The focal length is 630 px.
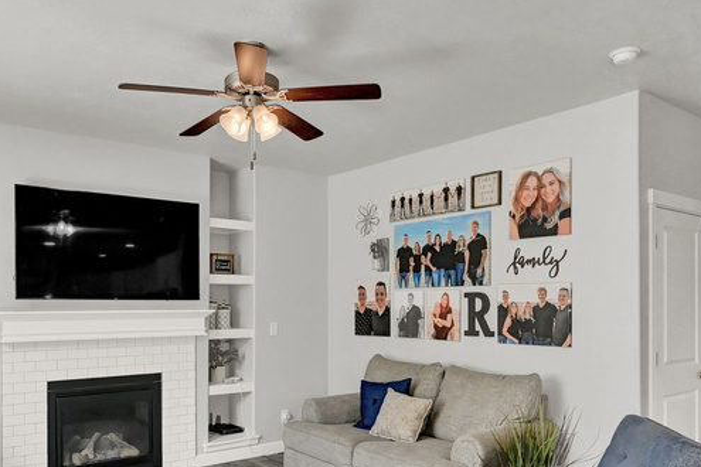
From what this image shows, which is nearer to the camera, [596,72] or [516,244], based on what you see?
[596,72]

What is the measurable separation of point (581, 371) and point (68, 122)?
12.3 feet

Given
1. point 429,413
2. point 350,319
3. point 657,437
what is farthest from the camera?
point 350,319

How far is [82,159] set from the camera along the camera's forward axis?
4582mm

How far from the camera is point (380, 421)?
4319mm

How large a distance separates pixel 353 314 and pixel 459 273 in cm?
128

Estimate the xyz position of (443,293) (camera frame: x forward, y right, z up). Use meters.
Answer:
(4.94, 0.71, -0.49)

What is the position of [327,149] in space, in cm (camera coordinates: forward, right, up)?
(511, -20, 63)

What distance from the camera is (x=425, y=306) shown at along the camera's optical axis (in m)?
5.08

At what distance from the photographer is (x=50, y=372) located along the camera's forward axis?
4206 mm

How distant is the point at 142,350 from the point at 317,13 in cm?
300

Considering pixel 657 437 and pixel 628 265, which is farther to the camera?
pixel 628 265

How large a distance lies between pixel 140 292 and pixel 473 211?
2582mm

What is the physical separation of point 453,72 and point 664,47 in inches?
38.7

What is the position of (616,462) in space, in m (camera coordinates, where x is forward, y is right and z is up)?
(2.80, 1.17, -1.03)

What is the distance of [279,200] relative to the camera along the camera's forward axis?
569 centimetres

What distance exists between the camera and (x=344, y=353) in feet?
19.0

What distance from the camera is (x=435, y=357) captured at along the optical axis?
4960 mm

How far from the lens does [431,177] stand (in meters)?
5.15

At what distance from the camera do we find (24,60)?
3.21 meters

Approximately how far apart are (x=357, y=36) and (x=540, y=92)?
1376 mm

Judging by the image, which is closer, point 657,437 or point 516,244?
point 657,437

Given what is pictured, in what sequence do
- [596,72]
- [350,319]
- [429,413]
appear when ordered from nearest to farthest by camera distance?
[596,72]
[429,413]
[350,319]
